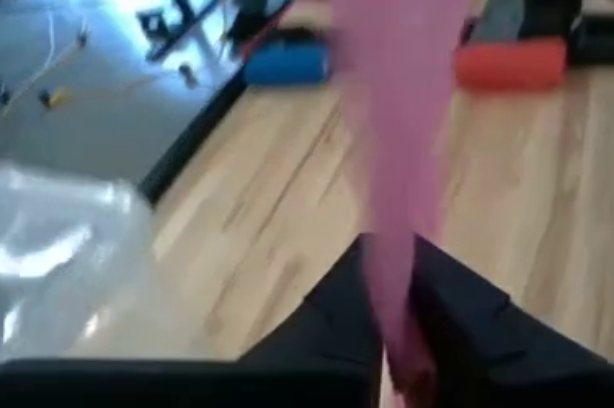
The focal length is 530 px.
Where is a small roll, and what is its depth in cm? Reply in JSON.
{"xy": [521, 64], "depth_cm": 53.8}
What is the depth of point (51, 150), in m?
2.650
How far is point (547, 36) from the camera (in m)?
0.537
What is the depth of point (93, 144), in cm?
258.7
